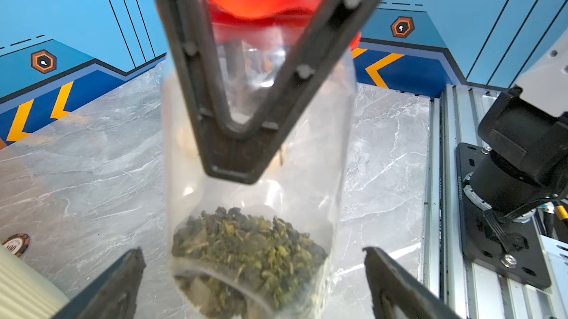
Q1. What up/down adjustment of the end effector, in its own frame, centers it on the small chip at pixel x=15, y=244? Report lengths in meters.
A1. Down by 0.175 m

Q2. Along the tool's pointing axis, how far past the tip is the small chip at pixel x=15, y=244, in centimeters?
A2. Roughly 14.4 cm

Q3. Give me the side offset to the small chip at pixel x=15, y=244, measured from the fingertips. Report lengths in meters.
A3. Left by 0.315 m

